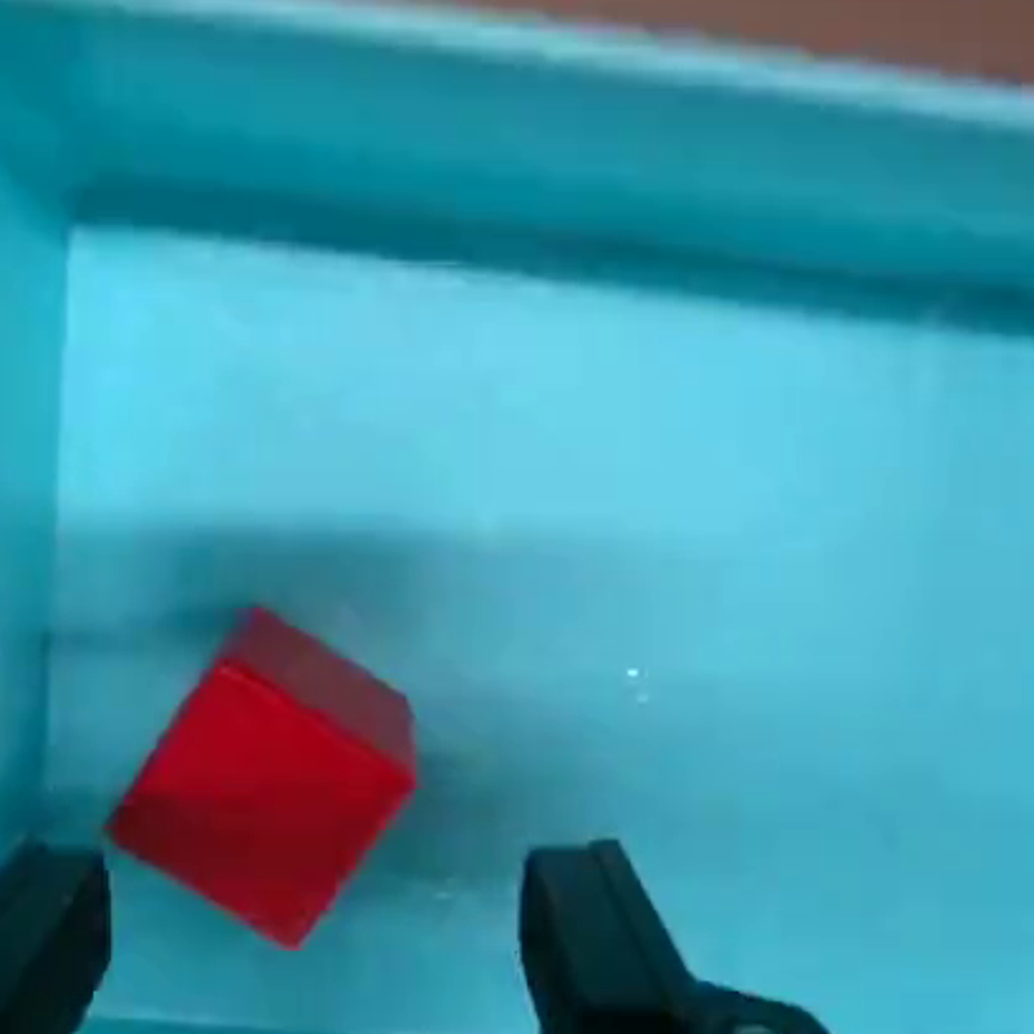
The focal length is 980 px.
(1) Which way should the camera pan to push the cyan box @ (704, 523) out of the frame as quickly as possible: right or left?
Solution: left
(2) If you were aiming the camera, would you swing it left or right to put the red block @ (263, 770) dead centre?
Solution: left
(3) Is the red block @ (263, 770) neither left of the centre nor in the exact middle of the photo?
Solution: no
